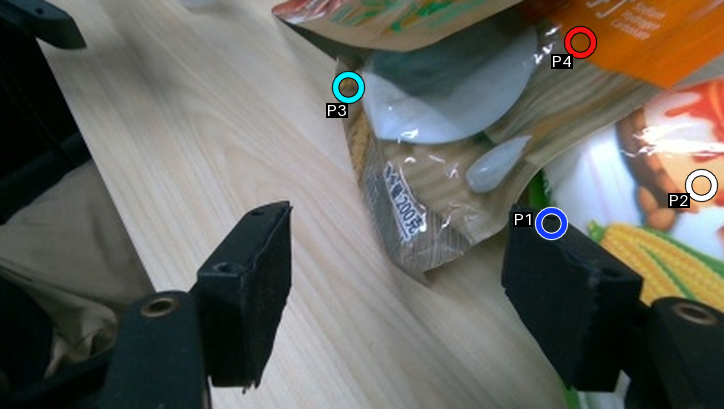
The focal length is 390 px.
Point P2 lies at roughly 4.0 inches from the camera.
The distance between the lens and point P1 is 3.4 inches.
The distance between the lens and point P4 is 5.9 inches.
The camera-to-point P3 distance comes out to 8.7 inches.
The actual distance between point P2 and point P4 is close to 2.9 inches.
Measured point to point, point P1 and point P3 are 6.2 inches apart.
